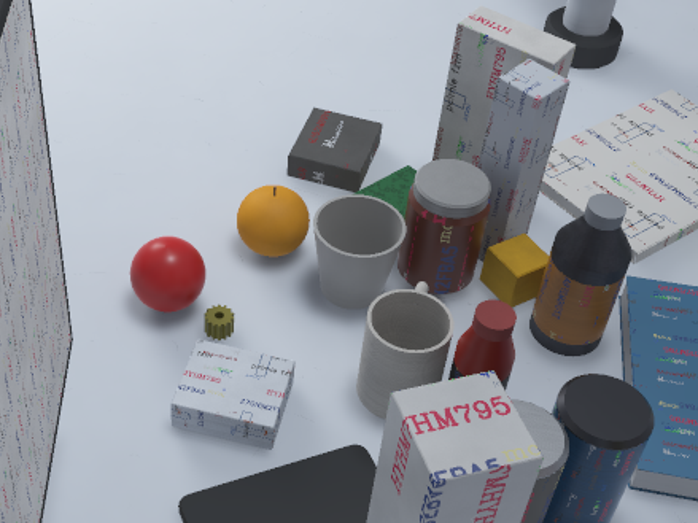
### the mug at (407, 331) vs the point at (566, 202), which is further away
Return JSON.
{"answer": "point at (566, 202)"}

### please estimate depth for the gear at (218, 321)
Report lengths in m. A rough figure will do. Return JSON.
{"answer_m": 0.95}

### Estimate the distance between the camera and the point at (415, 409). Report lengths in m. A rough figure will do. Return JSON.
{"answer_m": 0.68}

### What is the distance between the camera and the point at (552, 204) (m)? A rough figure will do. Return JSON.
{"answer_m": 1.13}

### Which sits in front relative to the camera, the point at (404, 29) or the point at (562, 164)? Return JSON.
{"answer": "point at (562, 164)"}

